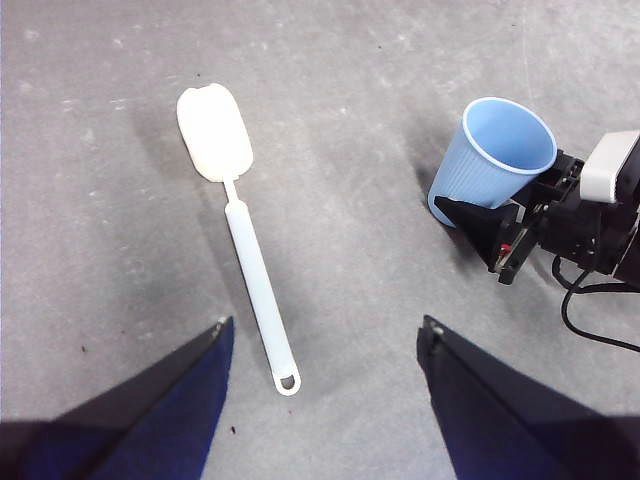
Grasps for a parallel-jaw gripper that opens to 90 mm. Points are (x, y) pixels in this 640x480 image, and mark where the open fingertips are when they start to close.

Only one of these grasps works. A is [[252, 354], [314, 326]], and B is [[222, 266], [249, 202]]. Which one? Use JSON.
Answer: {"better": "B", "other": "off_balance"}

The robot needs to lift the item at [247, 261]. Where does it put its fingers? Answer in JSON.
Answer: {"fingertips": [[206, 197], [255, 184]]}

